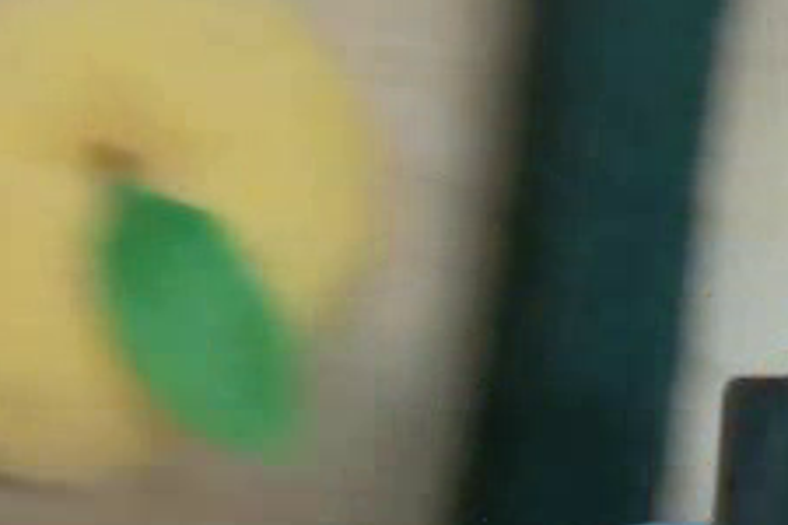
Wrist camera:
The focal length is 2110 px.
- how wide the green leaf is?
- 0.8 in
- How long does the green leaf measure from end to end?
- 1.6 in
